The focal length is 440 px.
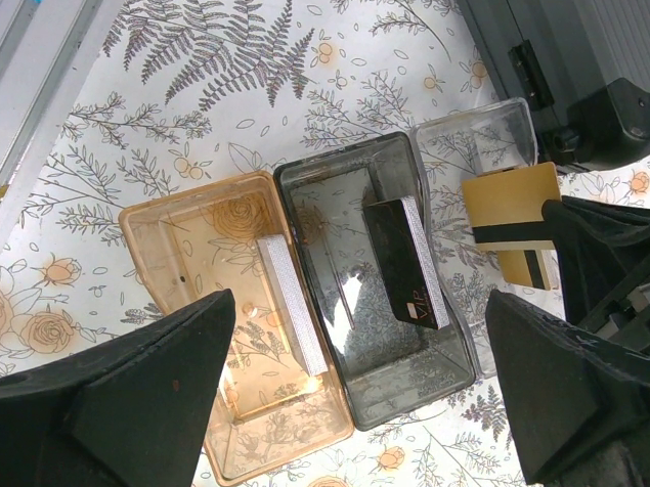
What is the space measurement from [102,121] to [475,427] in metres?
0.342

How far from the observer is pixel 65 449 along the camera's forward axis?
0.069 m

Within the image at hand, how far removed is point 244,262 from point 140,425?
21.7cm

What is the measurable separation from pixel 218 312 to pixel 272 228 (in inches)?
6.92

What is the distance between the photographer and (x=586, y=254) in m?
0.209

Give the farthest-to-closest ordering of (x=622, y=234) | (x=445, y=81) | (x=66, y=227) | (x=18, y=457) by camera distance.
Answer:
(x=445, y=81) > (x=66, y=227) > (x=622, y=234) > (x=18, y=457)

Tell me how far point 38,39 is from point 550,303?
1.341 feet

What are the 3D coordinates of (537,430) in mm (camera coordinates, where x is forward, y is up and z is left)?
(101, -46, -52)

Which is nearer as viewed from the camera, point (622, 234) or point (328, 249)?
point (622, 234)

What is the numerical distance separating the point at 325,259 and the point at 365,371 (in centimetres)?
8.9

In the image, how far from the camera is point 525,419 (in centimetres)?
11.0

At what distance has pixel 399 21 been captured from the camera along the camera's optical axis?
31.1 centimetres

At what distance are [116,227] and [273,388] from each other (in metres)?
0.149

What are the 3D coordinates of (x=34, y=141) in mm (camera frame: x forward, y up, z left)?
(297, 64, 183)

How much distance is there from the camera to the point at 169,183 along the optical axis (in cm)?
29.7

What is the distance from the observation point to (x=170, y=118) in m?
0.295

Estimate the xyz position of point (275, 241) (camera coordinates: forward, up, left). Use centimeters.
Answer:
(25.2, 0.1, 2.7)

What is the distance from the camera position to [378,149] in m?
0.263

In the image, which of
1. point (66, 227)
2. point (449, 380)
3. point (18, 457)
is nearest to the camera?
point (18, 457)

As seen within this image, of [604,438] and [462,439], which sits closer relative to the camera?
[604,438]

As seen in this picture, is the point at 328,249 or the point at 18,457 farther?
the point at 328,249

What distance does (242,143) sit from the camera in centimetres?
30.1

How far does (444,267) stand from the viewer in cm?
32.5
